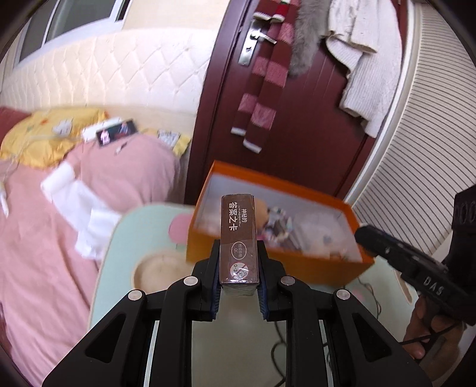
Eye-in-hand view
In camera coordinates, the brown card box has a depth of 9.4 cm.
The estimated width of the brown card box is 1.9 cm.
